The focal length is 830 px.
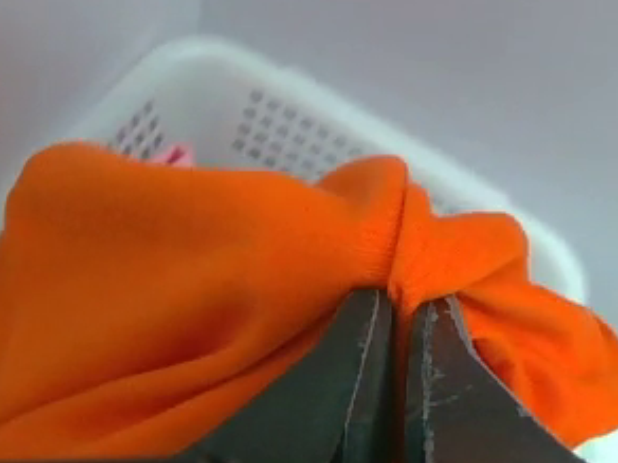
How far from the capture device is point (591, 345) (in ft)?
0.46

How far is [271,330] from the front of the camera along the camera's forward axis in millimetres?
129

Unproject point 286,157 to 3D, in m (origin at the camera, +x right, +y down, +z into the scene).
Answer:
(-0.011, -0.042, 0.470)

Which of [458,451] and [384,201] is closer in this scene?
[458,451]

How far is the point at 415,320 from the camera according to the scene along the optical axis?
12.2 centimetres

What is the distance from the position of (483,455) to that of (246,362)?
0.194 ft

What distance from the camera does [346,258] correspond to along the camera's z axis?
5.12 inches

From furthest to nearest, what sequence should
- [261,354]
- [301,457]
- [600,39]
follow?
[600,39]
[261,354]
[301,457]

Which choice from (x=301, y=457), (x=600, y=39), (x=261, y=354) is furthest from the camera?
(x=600, y=39)

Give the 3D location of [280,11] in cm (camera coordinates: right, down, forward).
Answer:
(-1.4, -10.9, 41.0)

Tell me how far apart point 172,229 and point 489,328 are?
5.5 centimetres

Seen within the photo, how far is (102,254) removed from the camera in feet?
0.49

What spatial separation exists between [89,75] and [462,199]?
0.640 ft

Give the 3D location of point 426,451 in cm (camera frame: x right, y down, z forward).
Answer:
(1.1, 2.0, 7.7)

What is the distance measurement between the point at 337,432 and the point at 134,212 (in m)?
0.07

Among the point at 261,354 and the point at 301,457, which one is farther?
the point at 261,354

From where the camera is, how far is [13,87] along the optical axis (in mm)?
359

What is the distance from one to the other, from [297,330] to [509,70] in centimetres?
25.7

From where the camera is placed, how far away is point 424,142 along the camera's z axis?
0.43m

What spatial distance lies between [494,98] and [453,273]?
0.26 m

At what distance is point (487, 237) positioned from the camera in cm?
13.6

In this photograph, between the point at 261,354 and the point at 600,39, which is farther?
the point at 600,39

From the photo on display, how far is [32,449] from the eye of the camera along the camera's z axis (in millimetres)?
138
